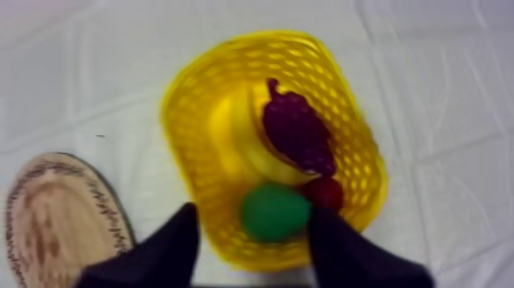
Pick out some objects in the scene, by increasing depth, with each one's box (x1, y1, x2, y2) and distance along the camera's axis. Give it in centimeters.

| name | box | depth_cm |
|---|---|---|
| red toy fruit | [300, 177, 343, 212] | 31.5 |
| red toy fruit | [262, 79, 336, 177] | 32.6 |
| yellow plastic basket | [161, 31, 388, 271] | 34.9 |
| oval wooden plate | [6, 153, 134, 288] | 37.1 |

